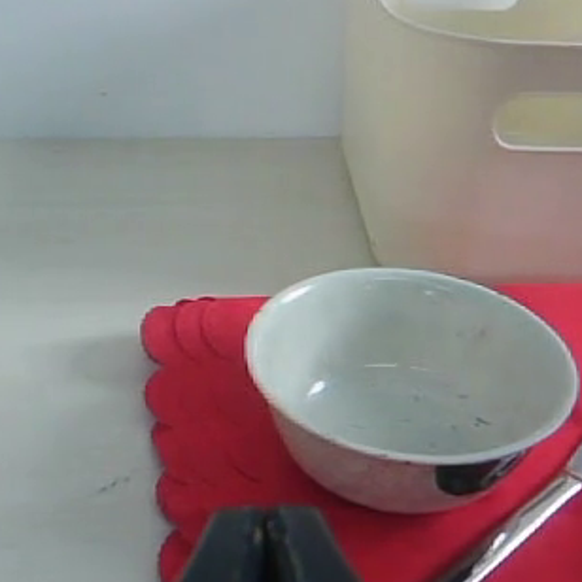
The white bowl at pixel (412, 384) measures 11 centimetres across.
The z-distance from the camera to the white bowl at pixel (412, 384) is 40 centimetres.
